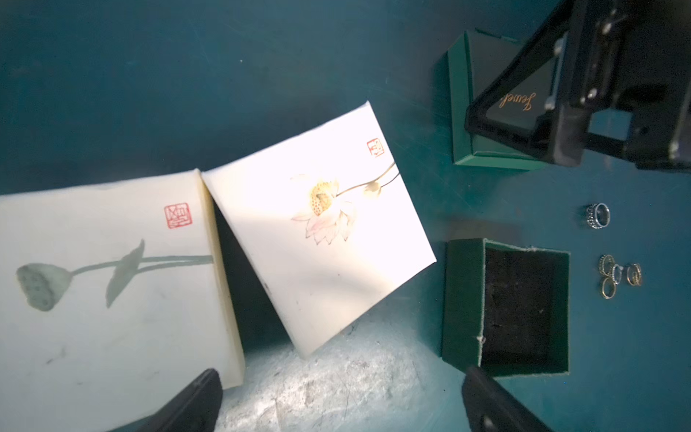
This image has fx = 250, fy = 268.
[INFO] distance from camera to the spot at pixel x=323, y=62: 164 mm
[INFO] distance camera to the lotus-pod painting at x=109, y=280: 90 mm
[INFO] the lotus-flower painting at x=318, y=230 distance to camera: 117 mm
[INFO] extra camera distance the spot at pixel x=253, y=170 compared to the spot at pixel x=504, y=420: 43 mm
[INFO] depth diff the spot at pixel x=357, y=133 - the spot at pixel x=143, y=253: 33 mm
